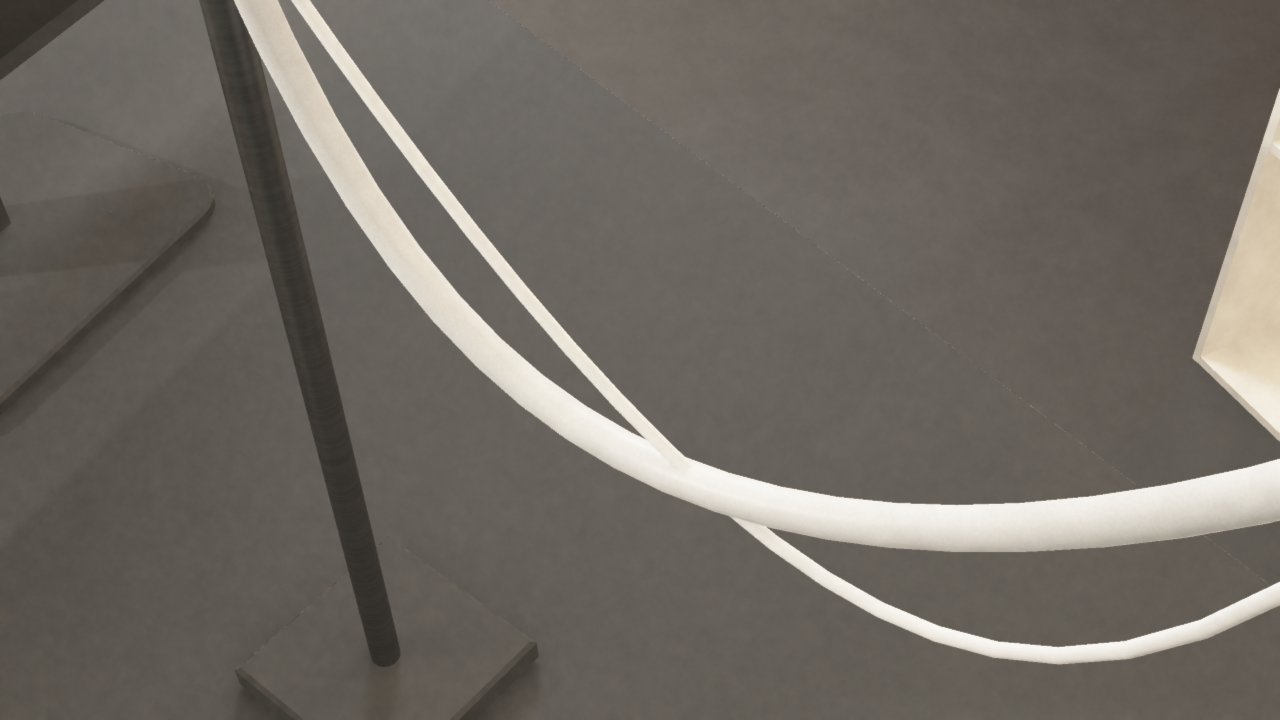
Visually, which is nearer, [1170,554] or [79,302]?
[1170,554]

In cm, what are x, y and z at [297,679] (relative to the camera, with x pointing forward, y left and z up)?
(71.7, 14.8, -13.8)

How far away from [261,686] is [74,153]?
1.318ft

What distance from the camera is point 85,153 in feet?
3.181

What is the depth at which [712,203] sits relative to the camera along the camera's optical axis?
942mm

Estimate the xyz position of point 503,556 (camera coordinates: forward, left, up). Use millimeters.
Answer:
(777, 64, -92)

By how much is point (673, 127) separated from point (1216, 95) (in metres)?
0.667

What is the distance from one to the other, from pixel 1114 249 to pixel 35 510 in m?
1.346

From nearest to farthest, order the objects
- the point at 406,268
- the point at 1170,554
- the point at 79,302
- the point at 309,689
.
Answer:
the point at 406,268
the point at 309,689
the point at 1170,554
the point at 79,302

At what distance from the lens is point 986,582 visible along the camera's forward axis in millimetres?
761

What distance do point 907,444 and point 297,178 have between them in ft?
1.285

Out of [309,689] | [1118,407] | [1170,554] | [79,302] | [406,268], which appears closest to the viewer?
[406,268]

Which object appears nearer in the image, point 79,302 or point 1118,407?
point 79,302

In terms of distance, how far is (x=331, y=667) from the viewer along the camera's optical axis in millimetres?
721

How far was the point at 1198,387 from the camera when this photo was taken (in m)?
1.707

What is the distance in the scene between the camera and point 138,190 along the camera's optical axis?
0.946m

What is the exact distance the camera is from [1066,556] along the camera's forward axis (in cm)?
76.9

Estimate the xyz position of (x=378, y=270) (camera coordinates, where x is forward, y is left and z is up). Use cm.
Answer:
(91.1, 14.4, 4.9)

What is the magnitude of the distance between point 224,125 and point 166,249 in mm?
118

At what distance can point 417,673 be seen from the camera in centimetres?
71.7

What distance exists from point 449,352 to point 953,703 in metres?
0.318

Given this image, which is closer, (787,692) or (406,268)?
(406,268)

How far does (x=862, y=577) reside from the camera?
76.4 centimetres
